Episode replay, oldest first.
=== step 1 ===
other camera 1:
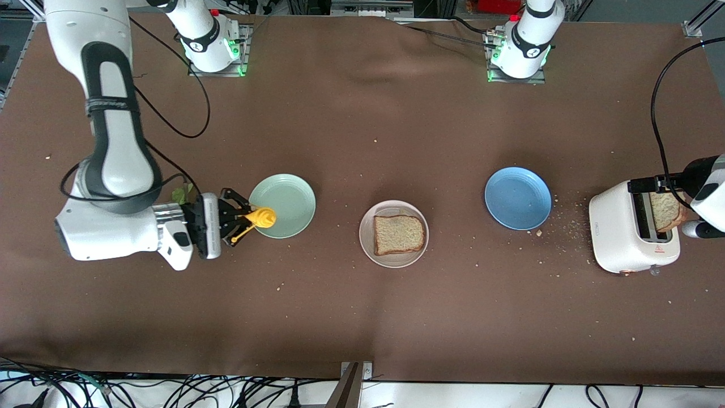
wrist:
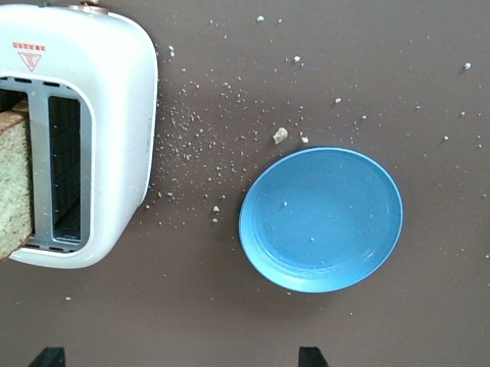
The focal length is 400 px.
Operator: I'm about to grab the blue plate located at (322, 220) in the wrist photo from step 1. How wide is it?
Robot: 19.8cm
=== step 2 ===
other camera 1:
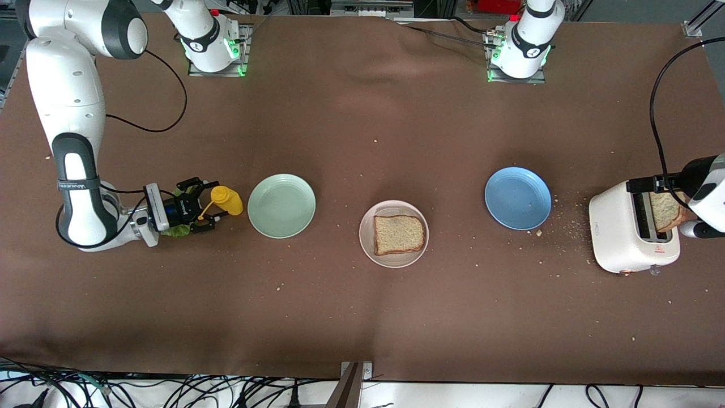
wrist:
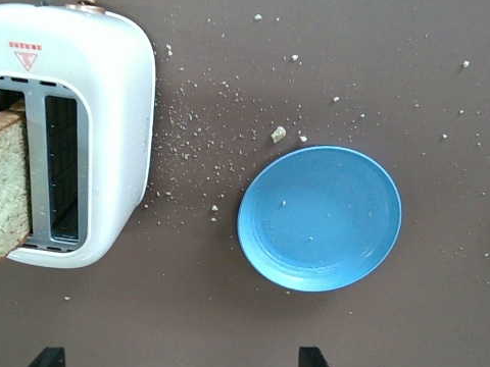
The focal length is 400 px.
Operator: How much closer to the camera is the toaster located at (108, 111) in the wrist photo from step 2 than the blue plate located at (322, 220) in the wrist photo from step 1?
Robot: 19.3cm
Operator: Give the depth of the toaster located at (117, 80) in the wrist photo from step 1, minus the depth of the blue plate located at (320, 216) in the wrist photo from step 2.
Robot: -19.3cm
